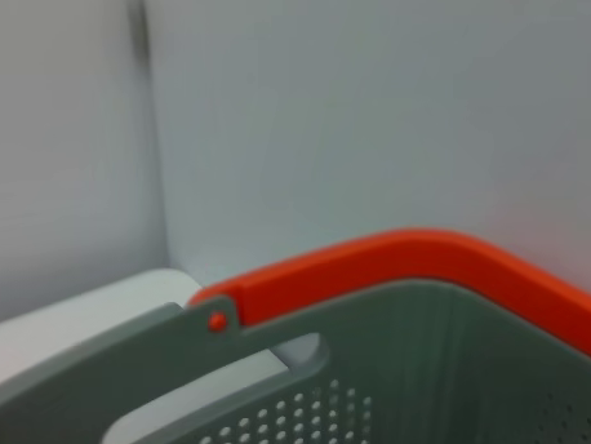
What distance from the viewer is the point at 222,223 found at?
0.62m

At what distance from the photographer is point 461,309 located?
377mm

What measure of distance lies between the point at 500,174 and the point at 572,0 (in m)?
0.09

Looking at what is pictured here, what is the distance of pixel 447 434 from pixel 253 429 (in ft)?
0.36

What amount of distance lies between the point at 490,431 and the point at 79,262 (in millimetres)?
417

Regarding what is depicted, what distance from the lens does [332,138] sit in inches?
18.32

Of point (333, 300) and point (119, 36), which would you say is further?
point (119, 36)

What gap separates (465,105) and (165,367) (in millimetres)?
185

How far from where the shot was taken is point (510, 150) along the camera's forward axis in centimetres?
36.1

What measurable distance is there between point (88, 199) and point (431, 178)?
0.35 m

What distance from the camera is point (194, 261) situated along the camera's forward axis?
0.67 metres

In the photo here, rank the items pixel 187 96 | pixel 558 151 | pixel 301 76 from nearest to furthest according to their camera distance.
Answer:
1. pixel 558 151
2. pixel 301 76
3. pixel 187 96

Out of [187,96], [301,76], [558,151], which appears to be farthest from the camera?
[187,96]

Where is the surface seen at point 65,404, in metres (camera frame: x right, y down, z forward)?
(-0.085, 0.068, 0.295)

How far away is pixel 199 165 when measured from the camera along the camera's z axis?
0.61m

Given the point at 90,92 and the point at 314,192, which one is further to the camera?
the point at 90,92

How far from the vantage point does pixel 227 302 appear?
0.33 m

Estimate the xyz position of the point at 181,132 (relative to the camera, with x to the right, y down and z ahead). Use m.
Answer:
(-0.088, -0.069, 0.612)

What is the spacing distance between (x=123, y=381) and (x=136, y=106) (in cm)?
36.8

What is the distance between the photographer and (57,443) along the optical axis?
299 millimetres

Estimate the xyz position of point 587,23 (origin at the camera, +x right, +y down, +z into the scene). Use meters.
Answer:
(0.117, -0.079, 0.312)

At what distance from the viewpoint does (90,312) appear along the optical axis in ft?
2.06

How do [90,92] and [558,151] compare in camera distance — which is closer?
[558,151]
